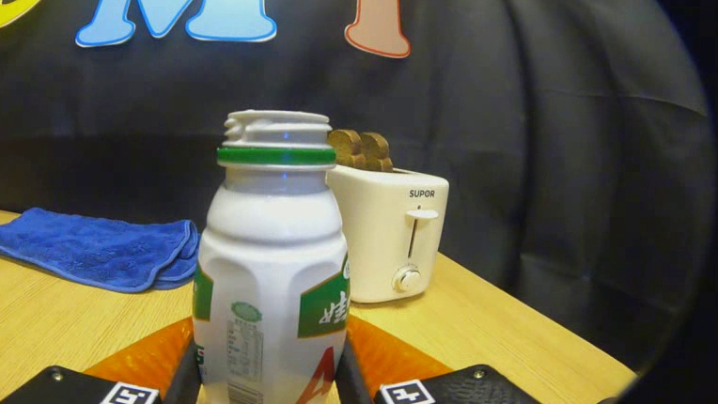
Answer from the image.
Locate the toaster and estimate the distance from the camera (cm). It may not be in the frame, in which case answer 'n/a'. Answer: (391, 231), 29.8 cm
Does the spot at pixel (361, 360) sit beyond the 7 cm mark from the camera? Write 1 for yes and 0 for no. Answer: 1
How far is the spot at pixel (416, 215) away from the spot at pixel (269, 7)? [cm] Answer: ~43.8 cm
